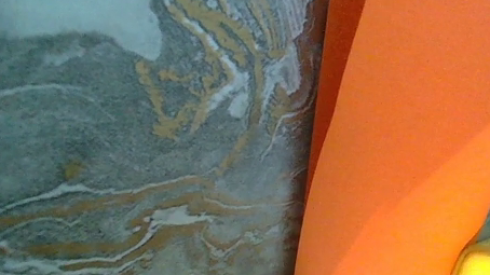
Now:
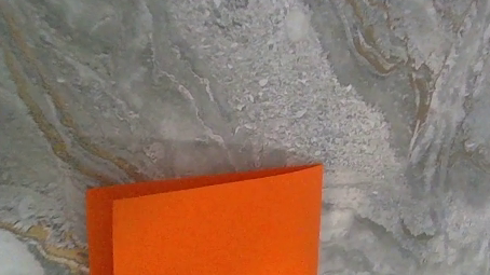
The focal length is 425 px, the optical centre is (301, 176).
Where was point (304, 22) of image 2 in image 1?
out of view
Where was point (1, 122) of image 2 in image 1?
out of view
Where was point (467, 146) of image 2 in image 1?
out of view
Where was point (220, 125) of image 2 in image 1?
out of view
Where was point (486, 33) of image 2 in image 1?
out of view
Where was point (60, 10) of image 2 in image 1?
out of view
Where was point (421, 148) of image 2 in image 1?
out of view
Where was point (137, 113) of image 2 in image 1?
out of view
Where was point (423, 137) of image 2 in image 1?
out of view
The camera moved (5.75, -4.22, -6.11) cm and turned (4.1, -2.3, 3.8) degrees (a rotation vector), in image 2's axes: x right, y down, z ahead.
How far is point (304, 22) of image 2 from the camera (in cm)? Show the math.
In image 1: out of view, so can't triangulate
Estimated depth: about 16.8 cm
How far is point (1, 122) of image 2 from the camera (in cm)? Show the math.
In image 1: out of view, so can't triangulate
Estimated depth: about 11.0 cm
